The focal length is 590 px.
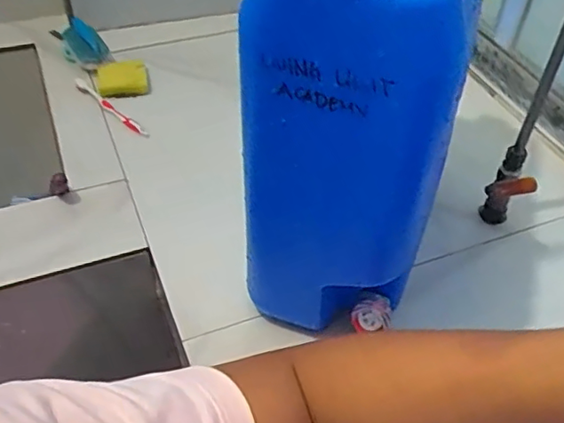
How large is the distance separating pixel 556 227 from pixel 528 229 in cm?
3.9

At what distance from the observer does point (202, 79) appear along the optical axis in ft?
3.200

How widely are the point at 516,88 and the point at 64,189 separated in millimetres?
702

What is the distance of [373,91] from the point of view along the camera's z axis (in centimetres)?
40.6

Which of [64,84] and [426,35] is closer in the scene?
[426,35]

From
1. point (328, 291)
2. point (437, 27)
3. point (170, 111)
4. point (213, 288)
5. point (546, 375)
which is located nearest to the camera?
point (546, 375)

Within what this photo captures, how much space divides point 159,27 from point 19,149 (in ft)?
1.162

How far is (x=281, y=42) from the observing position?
41.9cm

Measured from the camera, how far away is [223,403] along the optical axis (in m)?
0.288

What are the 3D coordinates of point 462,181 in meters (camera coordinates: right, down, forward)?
(0.309, -0.051, 1.017)

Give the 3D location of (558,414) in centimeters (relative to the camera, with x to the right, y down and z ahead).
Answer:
(11.1, 8.2, 23.9)

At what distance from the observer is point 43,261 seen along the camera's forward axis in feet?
2.273

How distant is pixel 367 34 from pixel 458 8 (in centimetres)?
6.3

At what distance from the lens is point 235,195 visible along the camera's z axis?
1056 millimetres

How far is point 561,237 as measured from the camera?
763mm

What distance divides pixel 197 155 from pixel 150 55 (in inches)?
7.78

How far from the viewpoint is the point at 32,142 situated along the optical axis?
3.654ft

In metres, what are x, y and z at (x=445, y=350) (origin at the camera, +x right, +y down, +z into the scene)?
(0.076, 0.065, 0.276)

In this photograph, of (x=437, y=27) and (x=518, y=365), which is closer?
(x=518, y=365)

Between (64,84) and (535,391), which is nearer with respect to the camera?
(535,391)

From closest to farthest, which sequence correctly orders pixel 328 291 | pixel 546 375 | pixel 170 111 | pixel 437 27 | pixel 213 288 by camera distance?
pixel 546 375 → pixel 437 27 → pixel 328 291 → pixel 170 111 → pixel 213 288

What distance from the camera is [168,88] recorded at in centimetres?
95.5

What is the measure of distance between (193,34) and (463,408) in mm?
934
